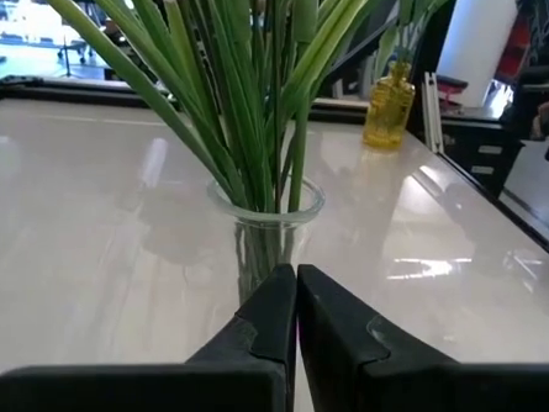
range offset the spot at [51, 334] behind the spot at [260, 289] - 187 millimeters
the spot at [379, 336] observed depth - 67 millimeters
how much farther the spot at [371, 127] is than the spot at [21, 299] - 385 millimeters
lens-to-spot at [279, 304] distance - 79 millimeters
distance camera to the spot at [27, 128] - 621 millimeters
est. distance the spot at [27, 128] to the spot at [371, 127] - 563 millimeters
